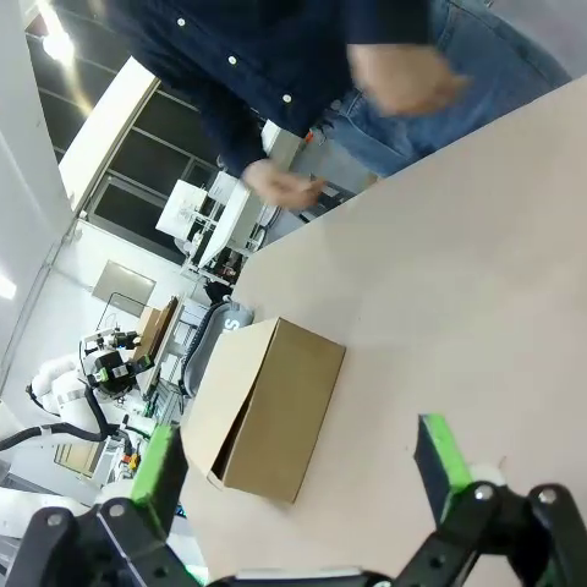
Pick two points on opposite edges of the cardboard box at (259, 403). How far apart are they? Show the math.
Real span ≈ 18.0 cm
Opposite edges: (231, 486), (289, 321)
Span in pixels = √((289 - 231)² + (486 - 321)²) = 175 px
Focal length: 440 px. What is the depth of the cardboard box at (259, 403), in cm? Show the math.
Depth = focal length × real span / span in pixels = 440 × 18.0 / 175 = 45.3 cm
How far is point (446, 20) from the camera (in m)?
0.471
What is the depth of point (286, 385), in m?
0.449
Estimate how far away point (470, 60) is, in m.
0.490
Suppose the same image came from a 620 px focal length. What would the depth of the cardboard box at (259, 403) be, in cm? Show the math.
Depth = focal length × real span / span in pixels = 620 × 18.0 / 175 = 63.8 cm
